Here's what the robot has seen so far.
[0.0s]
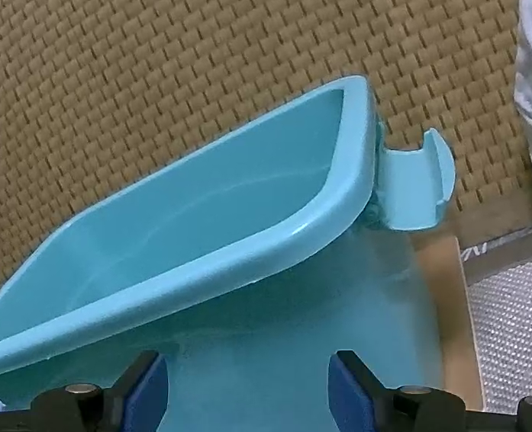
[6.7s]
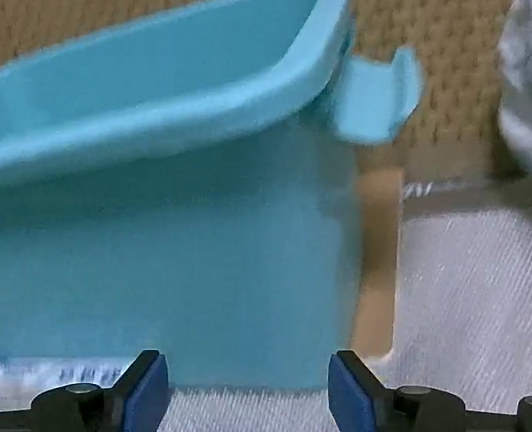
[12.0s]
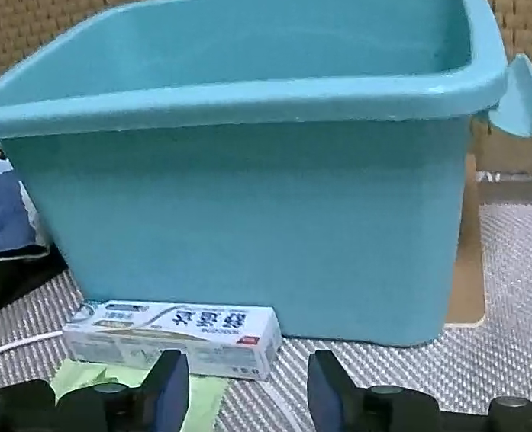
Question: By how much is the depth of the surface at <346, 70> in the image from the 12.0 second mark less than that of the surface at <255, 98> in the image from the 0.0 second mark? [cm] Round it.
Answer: 9

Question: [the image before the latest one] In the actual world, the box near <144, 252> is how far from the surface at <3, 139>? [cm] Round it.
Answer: 21

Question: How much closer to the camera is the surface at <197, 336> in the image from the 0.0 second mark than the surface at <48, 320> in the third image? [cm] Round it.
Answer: 13

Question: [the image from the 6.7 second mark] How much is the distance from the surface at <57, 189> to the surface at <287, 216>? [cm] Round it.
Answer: 9

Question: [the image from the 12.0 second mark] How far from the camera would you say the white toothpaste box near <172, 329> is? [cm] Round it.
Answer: 29

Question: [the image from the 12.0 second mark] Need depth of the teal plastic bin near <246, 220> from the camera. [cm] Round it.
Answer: 26

